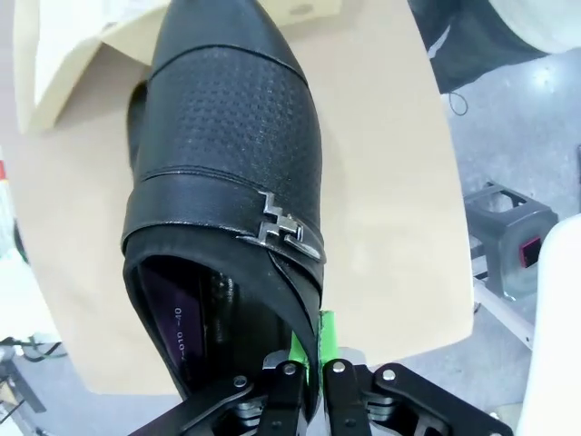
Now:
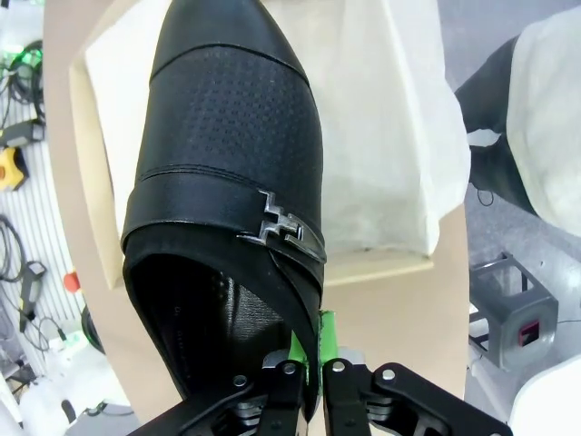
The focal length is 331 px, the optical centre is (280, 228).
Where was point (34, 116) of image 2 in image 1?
out of view
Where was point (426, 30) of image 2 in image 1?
out of view
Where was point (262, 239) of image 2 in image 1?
moved
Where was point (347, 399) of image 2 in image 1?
on the gripper
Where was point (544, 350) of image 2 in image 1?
hidden
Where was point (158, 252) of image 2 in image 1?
on the gripper
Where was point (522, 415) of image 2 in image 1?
[552, 282]
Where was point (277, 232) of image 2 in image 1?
moved
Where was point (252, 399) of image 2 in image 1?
on the gripper
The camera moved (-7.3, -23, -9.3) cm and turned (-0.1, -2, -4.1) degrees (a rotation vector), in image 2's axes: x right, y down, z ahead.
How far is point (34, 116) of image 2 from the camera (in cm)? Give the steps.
In image 1: out of view, so can't triangulate
Depth ~ 55.1 cm
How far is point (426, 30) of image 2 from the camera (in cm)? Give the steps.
In image 1: out of view, so can't triangulate
Depth ~ 28.9 cm
